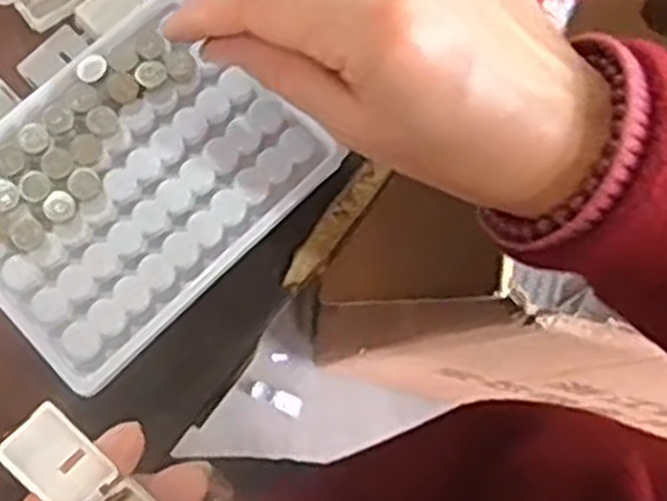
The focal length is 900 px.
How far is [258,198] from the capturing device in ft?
1.055

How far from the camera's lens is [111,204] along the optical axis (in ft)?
1.018

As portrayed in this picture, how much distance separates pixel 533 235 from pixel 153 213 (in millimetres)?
123

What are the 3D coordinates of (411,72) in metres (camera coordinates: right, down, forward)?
(0.019, -0.048, 0.250)

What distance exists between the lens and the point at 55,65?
32.8cm

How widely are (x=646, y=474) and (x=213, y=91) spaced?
0.849 ft

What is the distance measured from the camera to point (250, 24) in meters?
0.264

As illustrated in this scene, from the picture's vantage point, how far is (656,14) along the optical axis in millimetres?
822

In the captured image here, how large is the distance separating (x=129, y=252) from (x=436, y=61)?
126 millimetres

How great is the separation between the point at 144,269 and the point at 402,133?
102 millimetres

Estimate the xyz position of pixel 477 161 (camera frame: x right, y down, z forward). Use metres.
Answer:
(0.039, -0.026, 0.270)

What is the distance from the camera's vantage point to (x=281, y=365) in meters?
1.065

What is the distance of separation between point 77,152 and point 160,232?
41mm

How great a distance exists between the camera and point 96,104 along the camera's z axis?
0.311 m

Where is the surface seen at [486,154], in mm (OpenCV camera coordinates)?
(41, -28, 268)

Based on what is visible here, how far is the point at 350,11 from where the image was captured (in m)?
0.246

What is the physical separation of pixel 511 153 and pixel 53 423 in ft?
0.480

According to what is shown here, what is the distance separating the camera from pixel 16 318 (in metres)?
0.294
